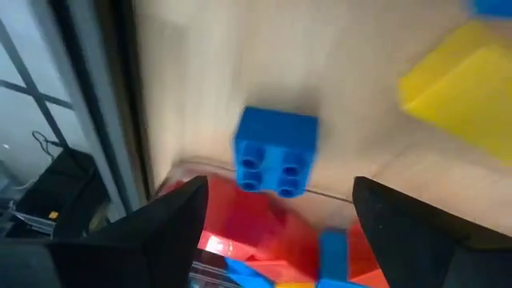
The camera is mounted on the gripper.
[request] Which direction, left or right in the image, do you nudge the larger blue block near (x=276, y=135) to move it farther from the long yellow block near (x=456, y=87)?
1) right
2) left
[reply] 2) left
[request] If this photo were rotated 180 degrees, which would then sit nearer the bottom edge, the larger blue block near (x=276, y=135) or the long yellow block near (x=456, y=87)?
1) the larger blue block
2) the long yellow block
[reply] 2) the long yellow block
[request] Which direction, left or right, would the long yellow block near (x=456, y=87) need to go to end up on the other side of the larger blue block near (x=276, y=135) as seen by the camera?
1) left
2) right
[reply] 1) left
